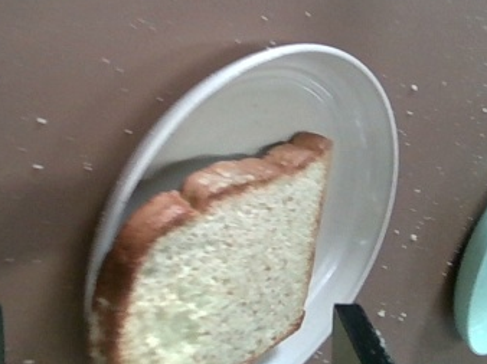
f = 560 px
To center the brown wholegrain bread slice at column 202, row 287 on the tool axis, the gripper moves 0.4 inches right and 0.8 inches down.
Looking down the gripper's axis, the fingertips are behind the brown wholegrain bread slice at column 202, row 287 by 2.8 inches.
